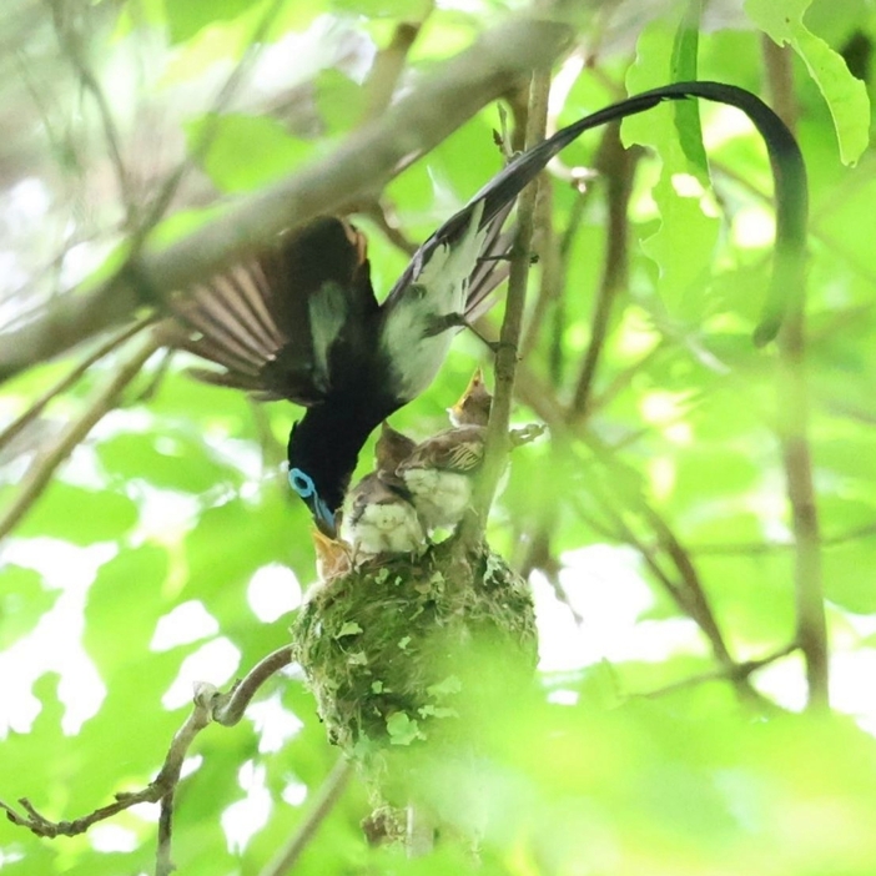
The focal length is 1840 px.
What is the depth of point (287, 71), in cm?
69.1
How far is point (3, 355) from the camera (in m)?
0.421
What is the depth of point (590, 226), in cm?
71.4
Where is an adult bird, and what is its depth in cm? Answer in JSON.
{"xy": [414, 327], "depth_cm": 68.6}
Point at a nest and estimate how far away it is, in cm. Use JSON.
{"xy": [417, 658], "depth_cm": 61.5}
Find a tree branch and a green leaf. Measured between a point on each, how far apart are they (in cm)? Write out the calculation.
Tree branch: pixel (512, 323), depth ≈ 52.2 cm
Green leaf: pixel (674, 181), depth ≈ 53.8 cm
Difference across the image ≈ 6.4 cm
Depth difference = 53.8 − 52.2 = 1.6 cm
Distance = √(difference across the image² + depth difference²) = √(6.4² + 1.6²) = 6.6 cm
